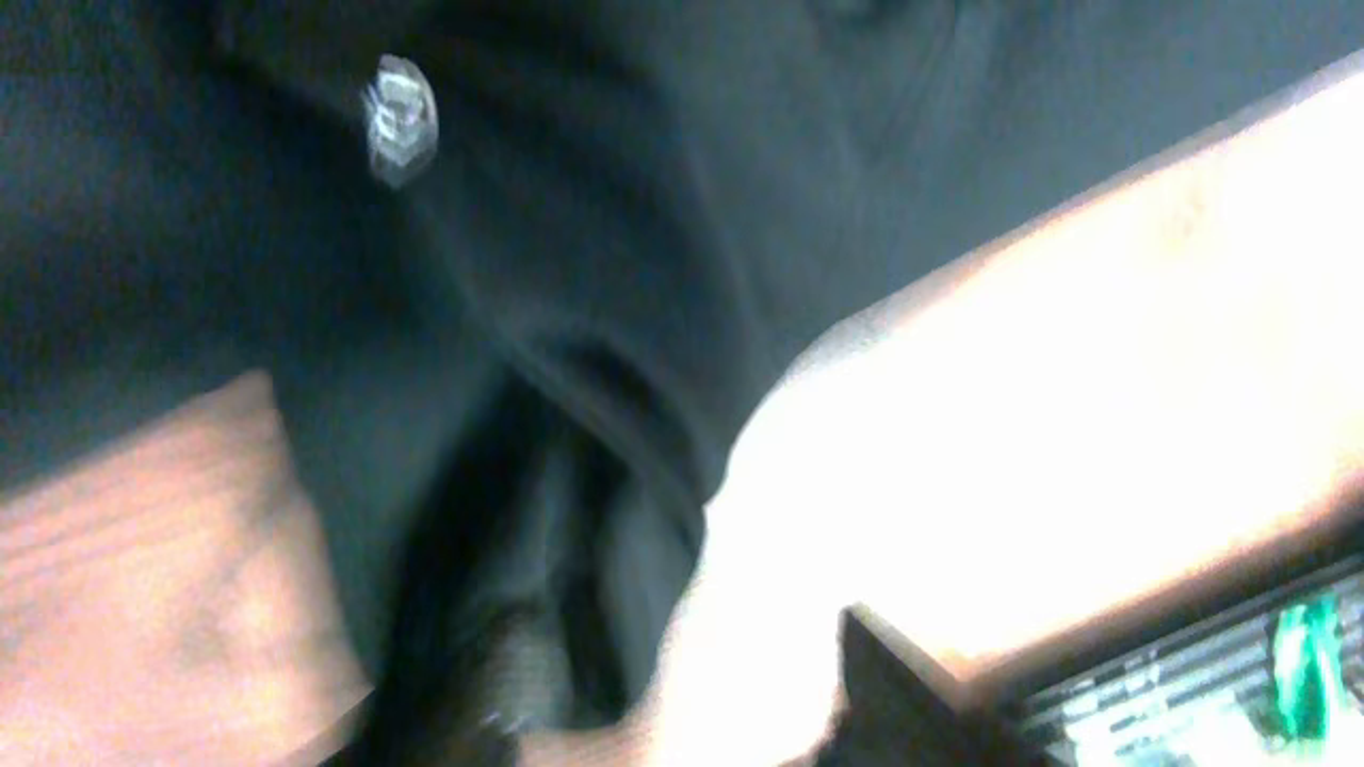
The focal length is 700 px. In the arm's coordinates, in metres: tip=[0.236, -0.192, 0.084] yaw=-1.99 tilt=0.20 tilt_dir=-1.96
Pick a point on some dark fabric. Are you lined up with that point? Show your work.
Dark fabric: at (523, 327)
Spot straight below the gripper: (614, 363)
Error right in the image ≈ -0.021 m
Error up in the image ≈ 0.011 m
Image right, in the arm's axes = (cos(yaw), sin(yaw)) = (cos(-1.99), sin(-1.99)) = (-0.407, -0.913)
Image up, in the arm's axes = (-sin(yaw), cos(yaw)) = (0.913, -0.407)
Move = error right × image right + error up × image up = -0.021 × (-0.407, -0.913) + 0.011 × (0.913, -0.407) = (0.019, 0.015) m
Goal = tip + move = (0.236, -0.192) + (0.019, 0.015) = (0.255, -0.177) m
Distance to move = √(0.019² + 0.015²) = 0.024 m
Lined up (within 0.02 m)? 0.024 ≥ 0.02, so no
